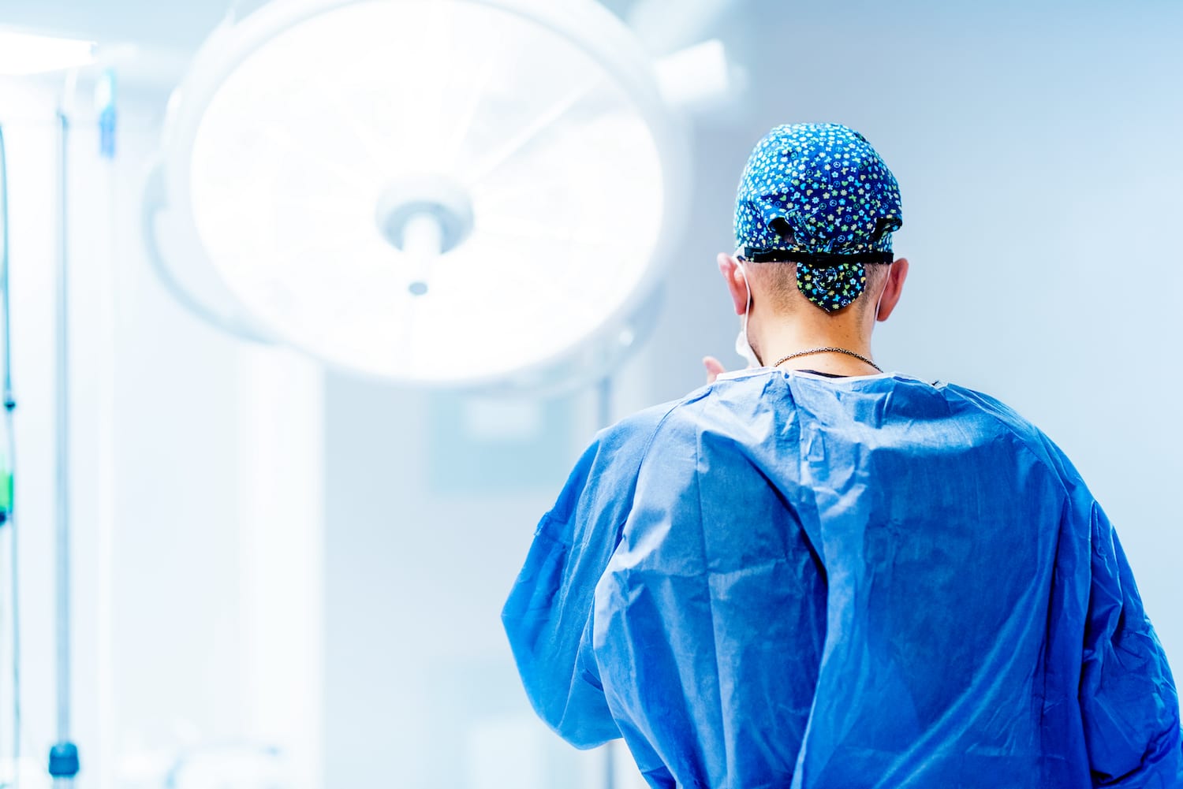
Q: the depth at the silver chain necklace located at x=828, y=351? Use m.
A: 1.626 metres
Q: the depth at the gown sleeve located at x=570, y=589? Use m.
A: 1.661 metres
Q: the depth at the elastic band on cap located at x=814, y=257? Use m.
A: 1.626 metres
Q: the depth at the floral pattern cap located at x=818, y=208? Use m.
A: 1.617 metres
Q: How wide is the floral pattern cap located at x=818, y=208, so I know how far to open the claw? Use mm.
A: 177 millimetres
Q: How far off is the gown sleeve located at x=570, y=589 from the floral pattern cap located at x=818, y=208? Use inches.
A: 18.9 inches
